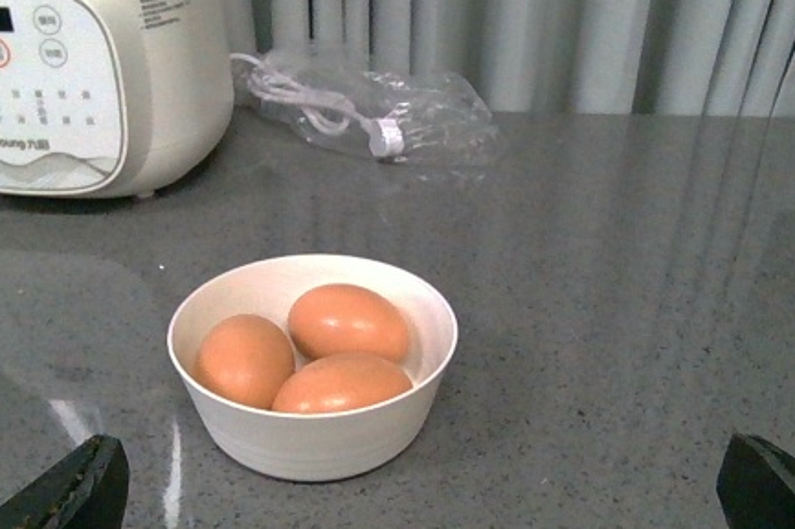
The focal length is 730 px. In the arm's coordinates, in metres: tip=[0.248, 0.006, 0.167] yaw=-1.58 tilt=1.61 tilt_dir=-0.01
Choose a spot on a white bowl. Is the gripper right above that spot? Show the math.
White bowl: at (346, 443)
Going straight down, the gripper lands: below the picture
Error right in the picture ≈ -0.011 m
Error up in the picture ≈ 0.135 m
Picture right, in the arm's axes = (cos(yaw), sin(yaw)) = (cos(-1.58), sin(-1.58)) = (-0.009, -1.000)
Picture up, in the arm's axes = (-sin(yaw), cos(yaw)) = (1.000, -0.009)
Move = error right × picture right + error up × picture up = -0.011 × (-0.009, -1.000) + 0.135 × (1.000, -0.009) = (0.135, 0.010) m
Target = tip + move = (0.248, 0.006) + (0.135, 0.010) = (0.383, 0.016) m
Length of the move = √(0.135² + 0.010²) = 0.135 m
Lined up (within 0.02 m)? 0.135 ≥ 0.02, so no
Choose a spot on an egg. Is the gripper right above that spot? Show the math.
Egg: at (245, 364)
Going straight down, the gripper lands: below the picture
Error right in the picture ≈ -0.052 m
Error up in the picture ≈ 0.168 m
Picture right, in the arm's axes = (cos(yaw), sin(yaw)) = (cos(-1.58), sin(-1.58)) = (-0.009, -1.000)
Picture up, in the arm's axes = (-sin(yaw), cos(yaw)) = (1.000, -0.009)
Move = error right × picture right + error up × picture up = -0.052 × (-0.009, -1.000) + 0.168 × (1.000, -0.009) = (0.168, 0.050) m
Target = tip + move = (0.248, 0.006) + (0.168, 0.050) = (0.416, 0.056) m
Length of the move = √(0.168² + 0.050²) = 0.175 m
Lined up (within 0.02 m)? 0.175 ≥ 0.02, so no
